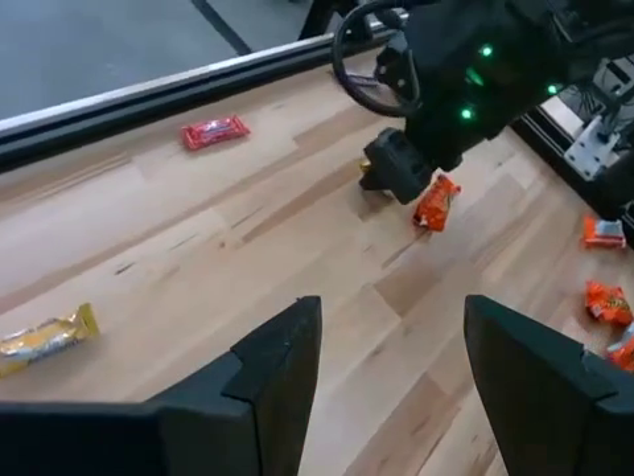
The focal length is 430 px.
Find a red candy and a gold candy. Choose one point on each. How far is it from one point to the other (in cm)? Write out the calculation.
Red candy: pixel (214, 131), depth ≈ 39.1 cm
Gold candy: pixel (38, 339), depth ≈ 25.2 cm
Gap in the image plane ≈ 16.9 cm
Depth gap = 39.1 - 25.2 = 13.9 cm
Straight-line distance = sqrt(gap in the image plane^2 + depth gap^2) = sqrt(16.9^2 + 13.9^2) = 21.9 cm
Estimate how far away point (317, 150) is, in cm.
44.0
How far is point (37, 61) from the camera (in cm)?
134.2
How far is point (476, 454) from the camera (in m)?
0.347
